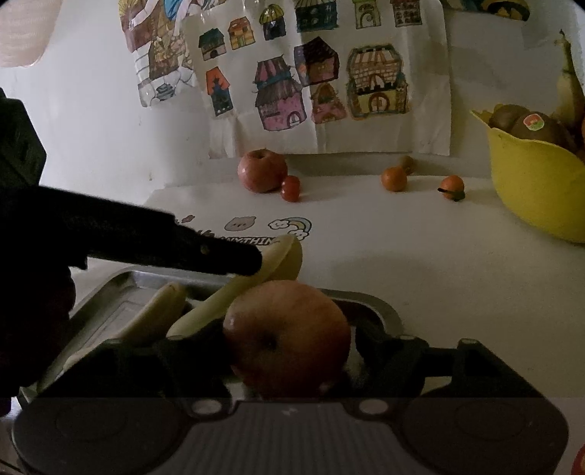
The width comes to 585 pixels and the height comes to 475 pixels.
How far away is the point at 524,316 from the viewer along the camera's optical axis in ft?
0.47

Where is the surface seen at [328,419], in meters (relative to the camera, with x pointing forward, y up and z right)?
(0.048, -0.036, 0.007)

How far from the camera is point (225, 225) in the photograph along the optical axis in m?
0.35

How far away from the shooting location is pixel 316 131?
0.38 metres

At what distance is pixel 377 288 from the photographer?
0.21 metres

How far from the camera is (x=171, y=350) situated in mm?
78

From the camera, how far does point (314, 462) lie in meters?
0.04

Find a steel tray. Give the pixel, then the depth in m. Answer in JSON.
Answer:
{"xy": [380, 312], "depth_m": 0.171}

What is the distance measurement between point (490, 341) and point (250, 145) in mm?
406

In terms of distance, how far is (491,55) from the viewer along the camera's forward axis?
23.5 cm

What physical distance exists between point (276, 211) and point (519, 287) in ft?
0.91

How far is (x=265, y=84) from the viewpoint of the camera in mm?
369

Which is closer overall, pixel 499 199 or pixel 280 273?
pixel 280 273

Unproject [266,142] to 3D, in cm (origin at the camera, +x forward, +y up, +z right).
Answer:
(41.8, 14.7, -3.9)

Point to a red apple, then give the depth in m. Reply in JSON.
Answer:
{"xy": [288, 335], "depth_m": 0.102}

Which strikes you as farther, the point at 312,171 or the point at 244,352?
the point at 312,171

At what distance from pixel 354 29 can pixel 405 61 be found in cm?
7.6

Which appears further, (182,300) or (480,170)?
(480,170)

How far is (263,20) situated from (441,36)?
9.26 inches
